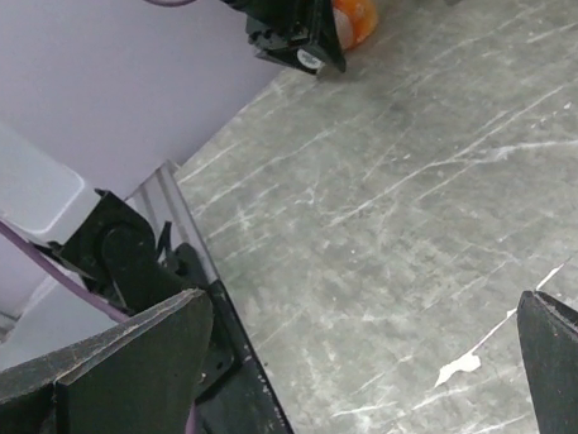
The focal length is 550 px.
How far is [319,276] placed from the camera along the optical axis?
475 mm

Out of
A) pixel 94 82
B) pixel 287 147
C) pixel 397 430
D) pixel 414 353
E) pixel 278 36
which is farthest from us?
pixel 94 82

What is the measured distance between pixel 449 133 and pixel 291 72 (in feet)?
1.012

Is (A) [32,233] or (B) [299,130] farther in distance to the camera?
(B) [299,130]

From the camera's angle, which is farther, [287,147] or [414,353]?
[287,147]

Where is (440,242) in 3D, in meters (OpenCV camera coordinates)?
(0.117, 0.019, 0.411)

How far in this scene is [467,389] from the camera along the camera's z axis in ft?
1.079

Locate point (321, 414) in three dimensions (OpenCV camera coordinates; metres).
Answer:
(0.024, 0.142, 0.391)

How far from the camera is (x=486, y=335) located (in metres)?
0.341

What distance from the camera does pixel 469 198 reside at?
1.366ft

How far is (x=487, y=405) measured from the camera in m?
0.315

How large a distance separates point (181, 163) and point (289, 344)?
41.7 cm

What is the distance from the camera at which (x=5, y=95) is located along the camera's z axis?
69.2cm

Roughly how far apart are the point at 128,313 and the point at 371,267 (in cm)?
20.7

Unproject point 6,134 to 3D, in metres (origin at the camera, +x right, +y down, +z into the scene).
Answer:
(-0.197, -0.058, 0.430)

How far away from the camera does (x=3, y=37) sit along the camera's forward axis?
2.176ft

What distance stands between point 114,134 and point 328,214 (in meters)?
0.363

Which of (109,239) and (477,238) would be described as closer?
(477,238)

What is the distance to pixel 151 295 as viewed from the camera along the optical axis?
1.602 feet

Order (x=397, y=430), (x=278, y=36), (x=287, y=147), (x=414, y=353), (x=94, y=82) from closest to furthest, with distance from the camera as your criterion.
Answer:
(x=397, y=430), (x=414, y=353), (x=278, y=36), (x=287, y=147), (x=94, y=82)

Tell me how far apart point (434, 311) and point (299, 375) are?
11.9 centimetres

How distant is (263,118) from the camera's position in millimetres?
700

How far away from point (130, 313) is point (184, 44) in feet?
1.251
